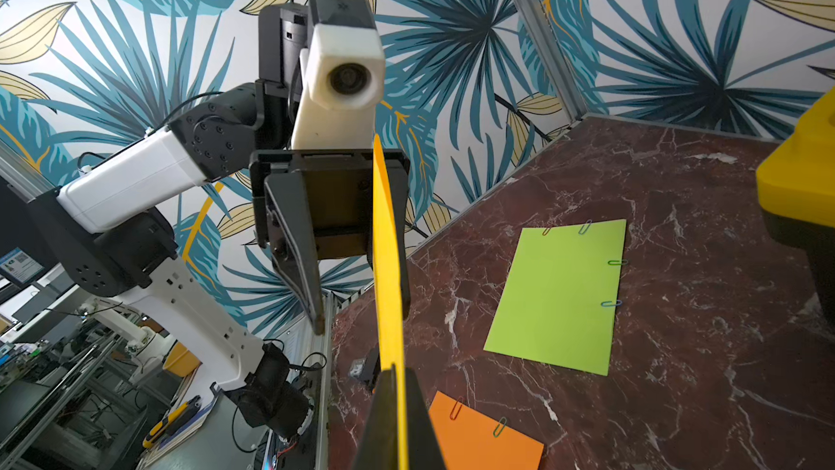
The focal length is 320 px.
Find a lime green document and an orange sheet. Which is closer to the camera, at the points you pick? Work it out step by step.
Lime green document: pixel (551, 324), depth ≈ 40.4 cm
Orange sheet: pixel (490, 464), depth ≈ 33.4 cm
Compare the depths: 33.4 < 40.4
Answer: orange sheet
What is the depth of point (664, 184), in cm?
45.2
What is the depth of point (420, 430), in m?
0.070
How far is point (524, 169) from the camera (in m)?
0.697
